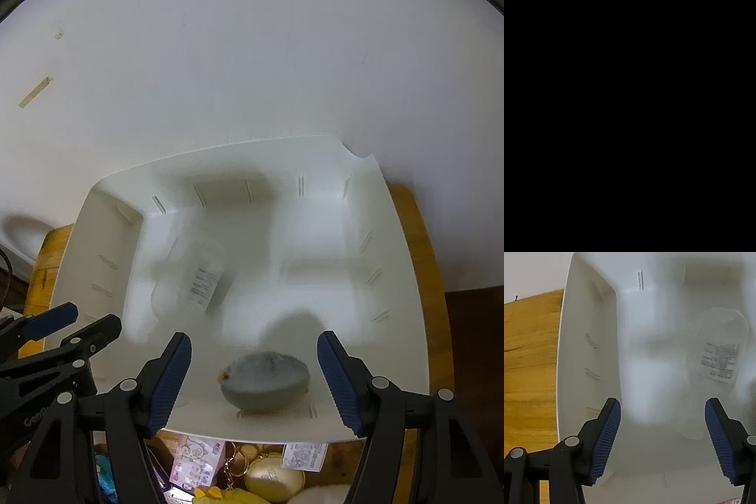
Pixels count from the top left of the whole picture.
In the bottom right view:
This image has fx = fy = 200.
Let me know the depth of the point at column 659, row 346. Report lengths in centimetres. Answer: 23.3 centimetres or so.
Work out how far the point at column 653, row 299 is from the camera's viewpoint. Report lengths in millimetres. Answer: 247 millimetres, roughly.
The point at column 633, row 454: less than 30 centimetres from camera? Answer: Yes.
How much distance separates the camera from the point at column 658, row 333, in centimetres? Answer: 23.6 centimetres, roughly.
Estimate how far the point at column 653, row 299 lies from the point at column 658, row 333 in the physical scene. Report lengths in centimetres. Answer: About 5.1 centimetres.
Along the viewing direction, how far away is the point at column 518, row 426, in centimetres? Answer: Roughly 26.9 centimetres from the viewpoint.
